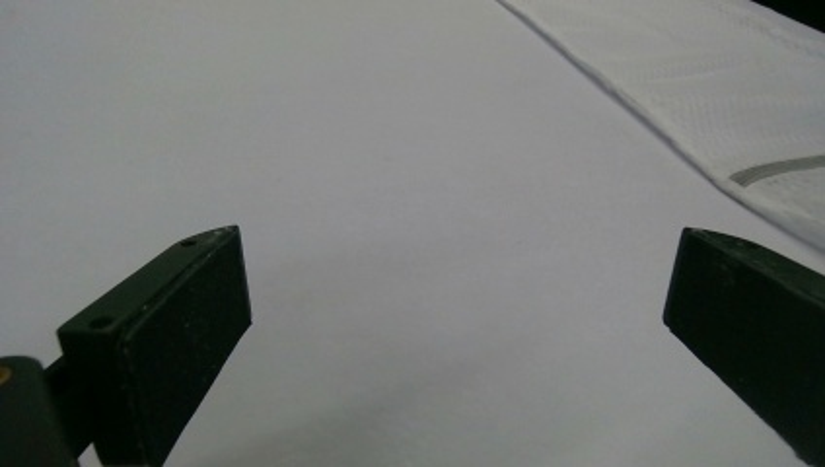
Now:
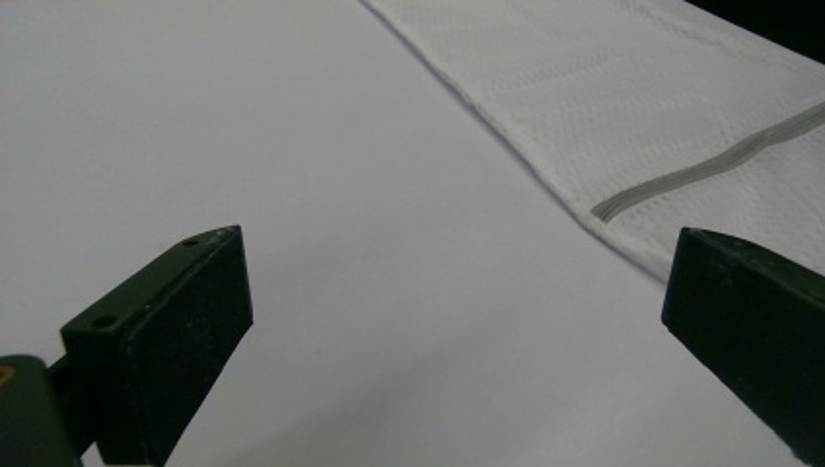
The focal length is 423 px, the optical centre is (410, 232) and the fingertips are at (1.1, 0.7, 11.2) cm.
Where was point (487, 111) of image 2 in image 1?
[629, 95]
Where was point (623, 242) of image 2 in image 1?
[761, 203]
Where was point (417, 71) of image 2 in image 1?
[562, 61]
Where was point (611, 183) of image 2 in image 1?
[748, 158]
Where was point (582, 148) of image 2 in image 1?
[717, 131]
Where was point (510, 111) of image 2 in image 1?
[651, 97]
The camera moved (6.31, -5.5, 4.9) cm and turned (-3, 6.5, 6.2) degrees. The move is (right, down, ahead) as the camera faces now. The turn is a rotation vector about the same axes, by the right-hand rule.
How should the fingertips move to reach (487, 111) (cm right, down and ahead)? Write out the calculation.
Match in image 1: (629, 95)
Lens distortion: small
Without the rotation = (629, 95) rotated by (3, -6.5, -6.2) degrees = (558, 58)
Parallax in x = 558 - 487 = 71 px
Pixels from centre = 558 - 410 = 148 px
Depth = (focal length * move right - pixels from centre * move ahead) / parallax = (423 * 6.31 - 148 * 4.9) / 71 = (2669.13 - 725.2) / 71 = 1943.93 / 71 = 27.4 cm
Right of the camera = (x - centre x) * depth / focal length = (487 - 410) * 27.4 / 423 = 5.0 cm
Down from the camera = (y - centre y) * depth / focal length = (111 - 232) * 27.4 / 423 = -7.8 cm
From the fingertips = (right, down, depth) - fingertips = (5.0, -7.8, 27.4) - (1.1, 0.7, 11.2) = (3.9, -8.5, 16.2) cm
Between the fingers? no
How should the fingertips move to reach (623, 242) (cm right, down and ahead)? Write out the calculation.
Match in image 1: (761, 203)
Lens distortion: small
Without the rotation = (761, 203) rotated by (3, -6.5, -6.2) degrees = (683, 151)
Parallax in y = 151 - 242 = -91 px
Pixels from centre = 151 - 232 = -81 px
Depth = (focal length * move down - pixels from centre * move ahead) / parallax = (423 * (-5.5) - (-81) * 4.9) / (-91) = (-2326.5 - (-396.9)) / (-91) = -1929.6 / (-91) = 21.2 cm
Right of the camera = (x - centre x) * depth / focal length = (623 - 410) * 21.2 / 423 = 10.7 cm
Down from the camera = (y - centre y) * depth / focal length = (242 - 232) * 21.2 / 423 = 0.5 cm
From the fingertips = (right, down, depth) - fingertips = (10.7, 0.5, 21.2) - (1.1, 0.7, 11.2) = (9.6, -0.2, 10.0) cm
Between the fingers? no
